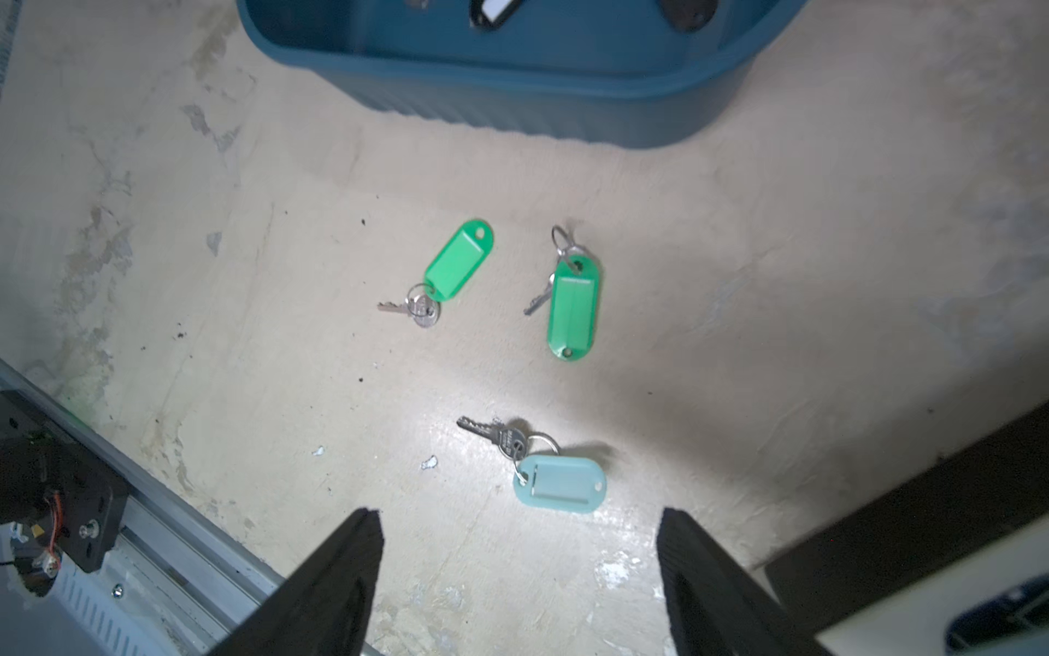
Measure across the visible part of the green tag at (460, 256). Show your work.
Physical span: about 4.9 cm
Edge pixels: (430, 295), (487, 224)
Apparent span = sqrt((487 - 430)^2 + (295 - 224)^2) = 91 px
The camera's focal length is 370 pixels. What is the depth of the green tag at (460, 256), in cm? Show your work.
Depth = focal length * physical span / apparent span = 370 * 4.9 / 91 = 19.9 cm
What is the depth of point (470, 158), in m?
0.208
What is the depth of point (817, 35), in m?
0.156
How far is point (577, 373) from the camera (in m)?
0.185
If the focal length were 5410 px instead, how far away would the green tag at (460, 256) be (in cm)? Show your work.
Depth = focal length * physical span / apparent span = 5410 * 4.9 / 91 = 291.3 cm
